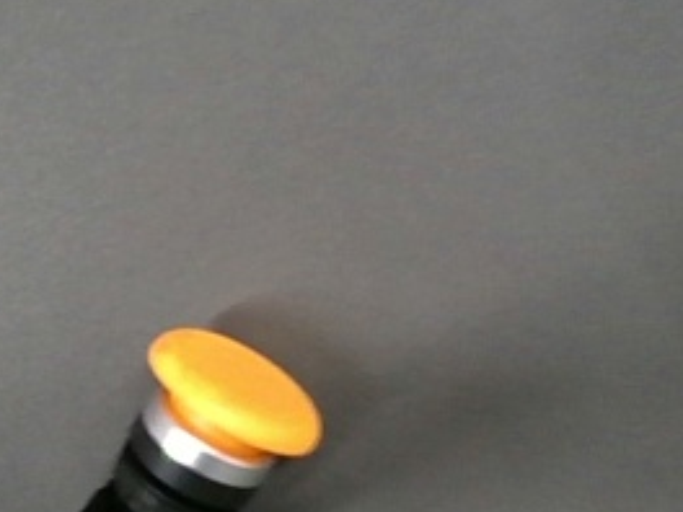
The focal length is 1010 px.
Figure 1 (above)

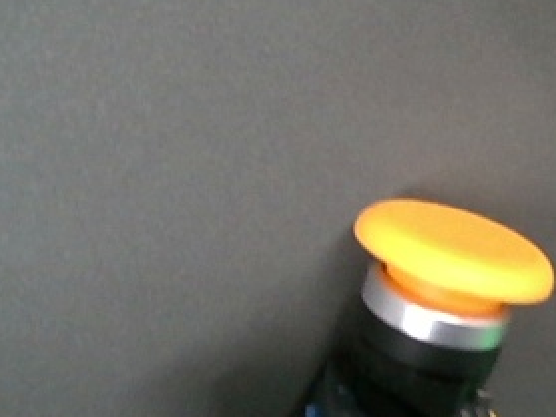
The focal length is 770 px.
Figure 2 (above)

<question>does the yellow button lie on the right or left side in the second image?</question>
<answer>right</answer>
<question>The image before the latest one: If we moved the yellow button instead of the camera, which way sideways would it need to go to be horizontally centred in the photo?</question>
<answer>right</answer>
